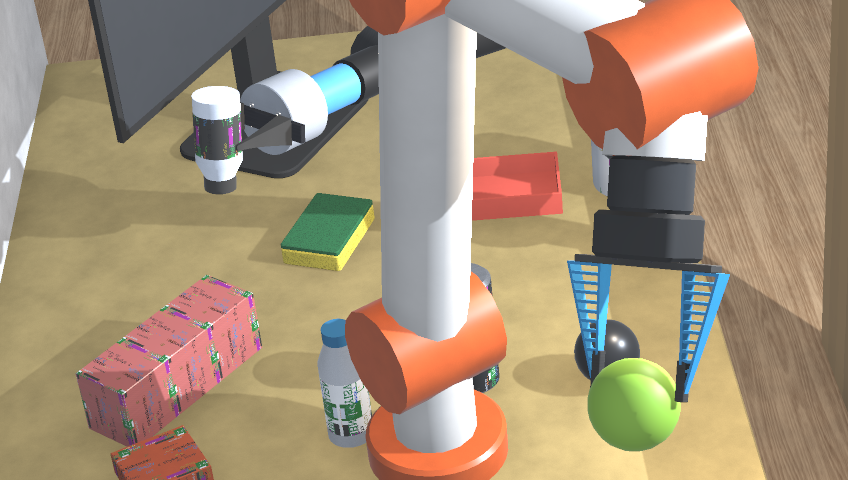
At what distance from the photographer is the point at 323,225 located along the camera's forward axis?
7.334 feet

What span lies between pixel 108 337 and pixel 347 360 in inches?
14.34

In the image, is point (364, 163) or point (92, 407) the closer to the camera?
point (92, 407)

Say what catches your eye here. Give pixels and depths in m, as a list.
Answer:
- bottle [342,389]: 1.910 m
- tray [516,186]: 2.311 m

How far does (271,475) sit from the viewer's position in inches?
75.91

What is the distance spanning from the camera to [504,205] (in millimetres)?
2254

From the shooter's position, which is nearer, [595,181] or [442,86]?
[442,86]

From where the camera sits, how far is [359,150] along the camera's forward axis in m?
2.416

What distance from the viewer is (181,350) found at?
6.532 ft

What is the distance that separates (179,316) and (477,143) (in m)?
0.527

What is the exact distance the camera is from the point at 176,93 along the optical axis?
2.260 meters

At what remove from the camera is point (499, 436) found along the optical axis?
1893 mm

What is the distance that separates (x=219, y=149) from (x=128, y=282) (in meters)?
0.495

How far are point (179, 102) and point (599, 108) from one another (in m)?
1.119

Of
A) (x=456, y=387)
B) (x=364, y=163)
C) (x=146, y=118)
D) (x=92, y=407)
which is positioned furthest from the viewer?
(x=364, y=163)

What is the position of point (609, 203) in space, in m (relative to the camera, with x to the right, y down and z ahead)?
(0.146, -0.029, 1.543)

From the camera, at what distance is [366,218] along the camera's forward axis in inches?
88.93

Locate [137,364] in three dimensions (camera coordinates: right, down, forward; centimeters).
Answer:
(-28.9, 12.6, 197.4)
